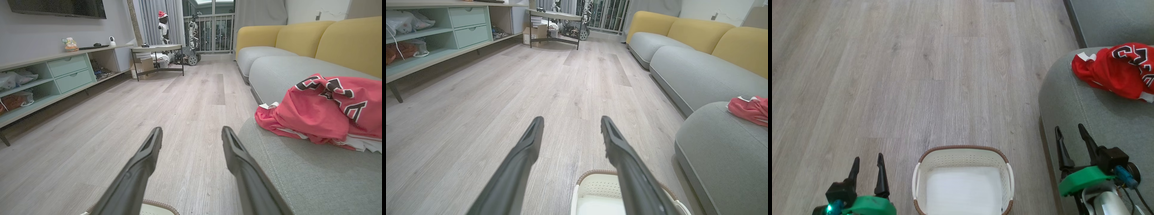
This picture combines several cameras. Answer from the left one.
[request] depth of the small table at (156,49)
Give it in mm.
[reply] Around 2177mm
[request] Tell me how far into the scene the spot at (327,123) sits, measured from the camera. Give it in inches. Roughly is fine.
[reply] Around 11in
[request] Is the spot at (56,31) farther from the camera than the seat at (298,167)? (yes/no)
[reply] Yes
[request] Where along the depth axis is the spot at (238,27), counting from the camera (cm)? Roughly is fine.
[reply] Around 330cm
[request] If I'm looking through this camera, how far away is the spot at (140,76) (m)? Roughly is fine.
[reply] Around 2.42m
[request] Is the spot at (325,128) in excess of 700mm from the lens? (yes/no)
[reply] No
